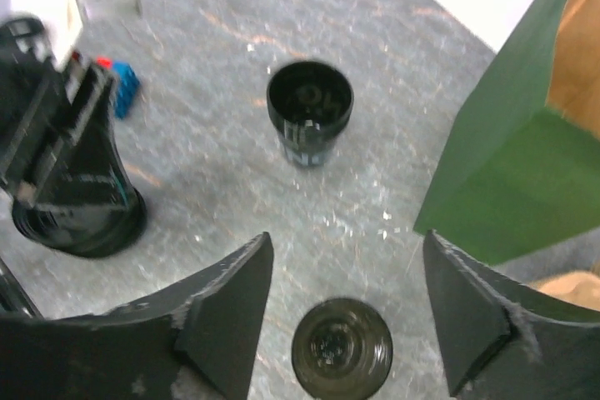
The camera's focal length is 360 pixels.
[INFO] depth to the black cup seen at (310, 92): 0.421 metres
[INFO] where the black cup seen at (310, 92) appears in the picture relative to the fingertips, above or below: above
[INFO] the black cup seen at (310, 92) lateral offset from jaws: left by 0.047 metres
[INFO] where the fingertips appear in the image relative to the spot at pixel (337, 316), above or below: above
